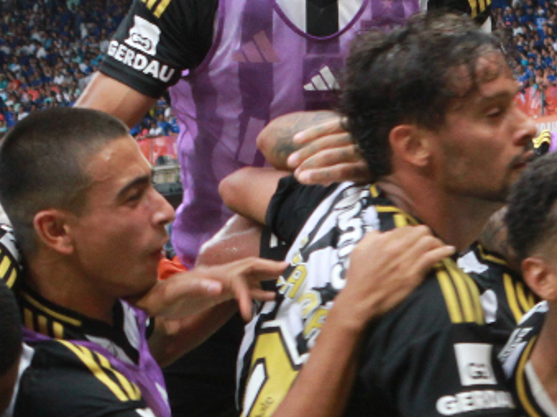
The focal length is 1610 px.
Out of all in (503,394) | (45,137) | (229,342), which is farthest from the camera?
(229,342)

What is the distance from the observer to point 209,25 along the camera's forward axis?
4.98m

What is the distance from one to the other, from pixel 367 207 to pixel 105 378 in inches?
28.3

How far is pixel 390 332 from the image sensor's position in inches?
136

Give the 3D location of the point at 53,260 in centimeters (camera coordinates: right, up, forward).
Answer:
(-53, -12, 397)

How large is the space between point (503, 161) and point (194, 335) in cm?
105

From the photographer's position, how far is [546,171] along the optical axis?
3.54 meters

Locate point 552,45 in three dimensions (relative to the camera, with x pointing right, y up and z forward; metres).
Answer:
(7.05, 4.21, 41.10)

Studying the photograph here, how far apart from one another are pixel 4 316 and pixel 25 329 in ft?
1.53

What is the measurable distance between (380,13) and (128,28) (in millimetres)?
763

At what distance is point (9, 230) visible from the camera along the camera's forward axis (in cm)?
407

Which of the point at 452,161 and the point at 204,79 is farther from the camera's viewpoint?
the point at 204,79

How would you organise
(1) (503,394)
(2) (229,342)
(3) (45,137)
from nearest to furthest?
(1) (503,394) < (3) (45,137) < (2) (229,342)

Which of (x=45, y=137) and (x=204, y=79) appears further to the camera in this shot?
(x=204, y=79)

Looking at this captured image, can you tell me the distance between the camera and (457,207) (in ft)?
12.8

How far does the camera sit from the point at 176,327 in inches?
170

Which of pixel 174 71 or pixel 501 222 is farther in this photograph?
pixel 174 71

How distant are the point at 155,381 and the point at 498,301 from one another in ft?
3.04

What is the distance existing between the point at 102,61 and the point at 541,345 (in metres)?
1.95

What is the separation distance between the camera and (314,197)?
4.16m

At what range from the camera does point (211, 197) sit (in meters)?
5.28

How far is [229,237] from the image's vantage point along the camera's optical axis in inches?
184

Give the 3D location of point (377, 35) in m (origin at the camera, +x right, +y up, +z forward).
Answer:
(0.24, 0.43, 4.01)
